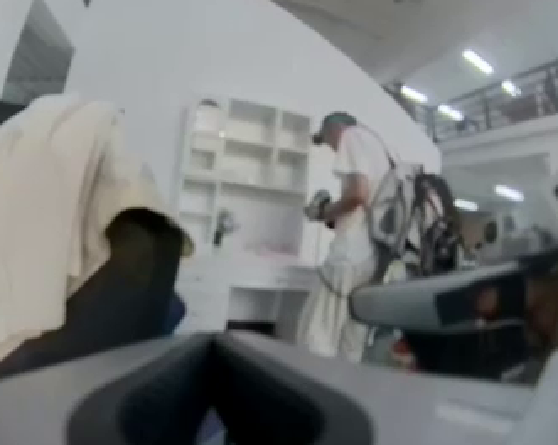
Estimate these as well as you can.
Give me the range from the camera to the cream garment seen at (31, 240). A rough figure will do. Answer in a sentence.
It's about 0.2 metres away.
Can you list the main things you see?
People, white shelves, a desk, a backpack, ceiling lights, a railing
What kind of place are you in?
A large indoor space with white walls and an upper level
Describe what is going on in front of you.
A person in a cap and light clothes, with a backpack on, stands sideways by a white desk with shelves above it, holding something in their hands. Another figure in a cream top is close by on the left, partly cut off. Dark gripper parts are blurred along the bottom, and bright ceiling lights and an upper-level railing are visible on the right.
How far is the spot at pixel (64, 214) from where the picture was taken? A rough figure will do. Answer in a sentence.
It's roughly 0.2 metres from the lens.
